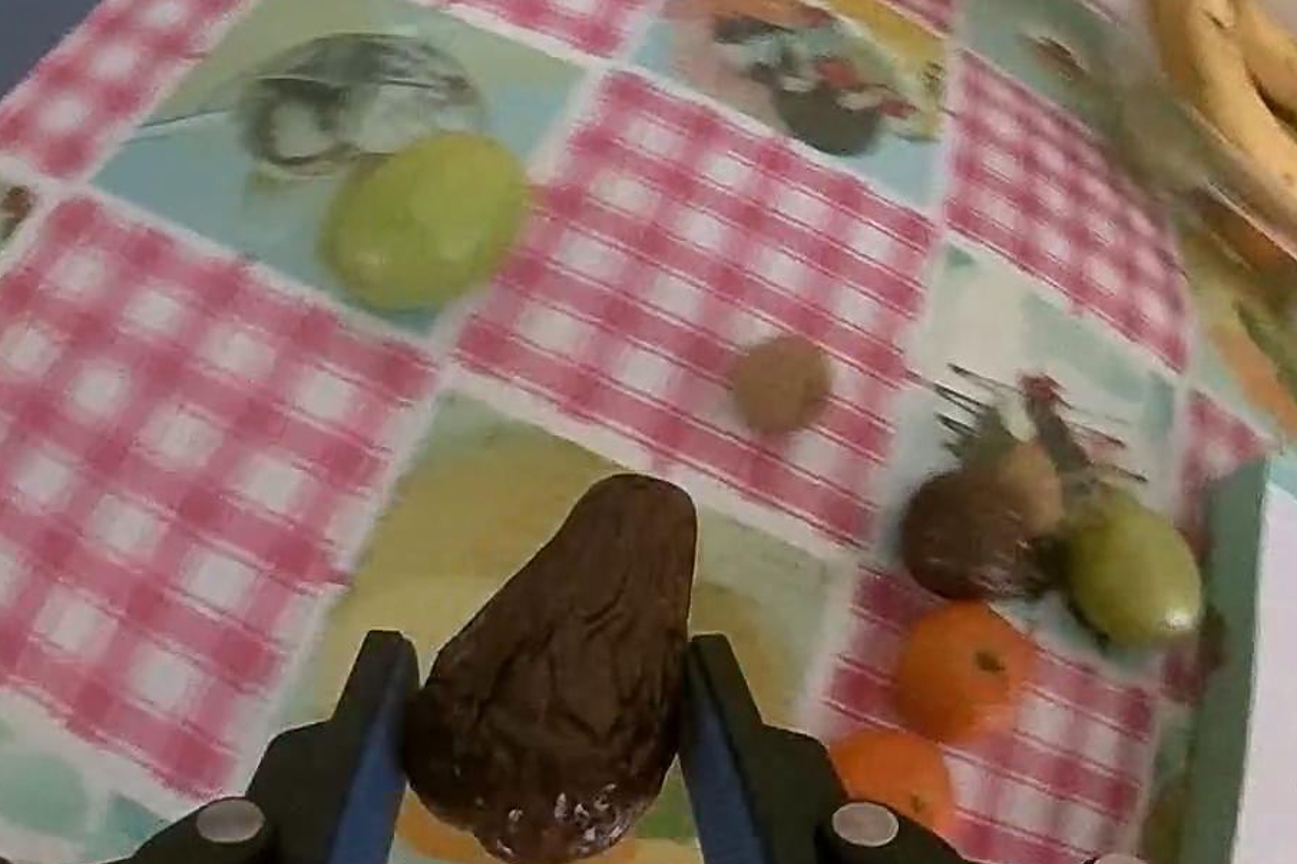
1. Looking at the green fruit @ column 429, row 219, how wide is it? A rough figure will do.
51 mm.
2. Tell me if the wrinkled dark avocado @ column 539, row 738 would slide into a 70 mm opening without touching the sides. Reply YES or NO.
YES.
3. distance from camera to the wrinkled dark avocado @ column 539, row 738? A rough figure will do.
93 mm.
4. Estimate how far the green fruit @ column 429, row 219 lies from the wrinkled dark avocado @ column 539, row 738 in the physical scene. A rough figure will do.
134 mm.
5. Find the depth of the green fruit @ column 429, row 219. A rough figure will do.
197 mm.
